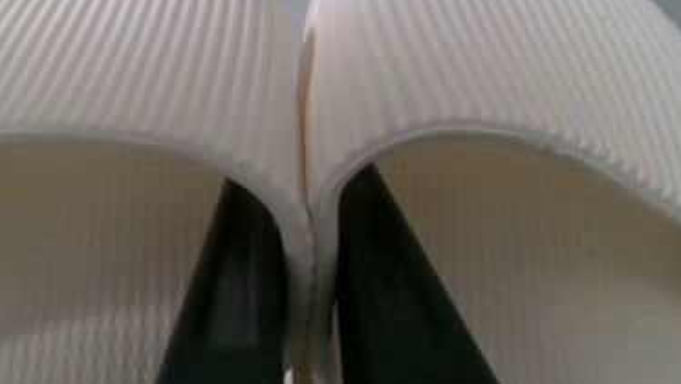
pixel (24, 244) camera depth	12.2 centimeters
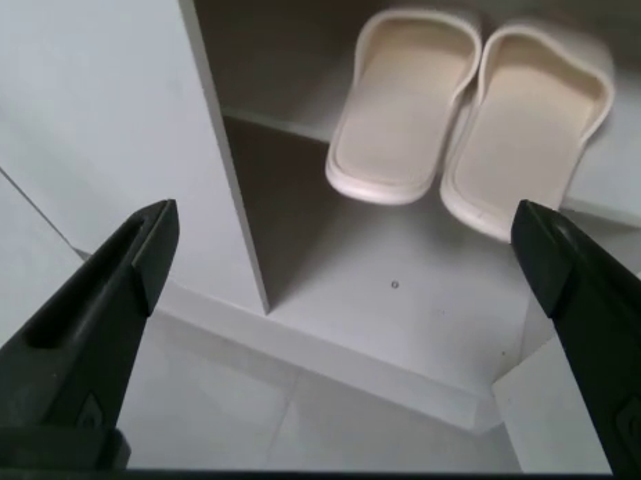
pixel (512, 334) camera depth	45.4 centimeters
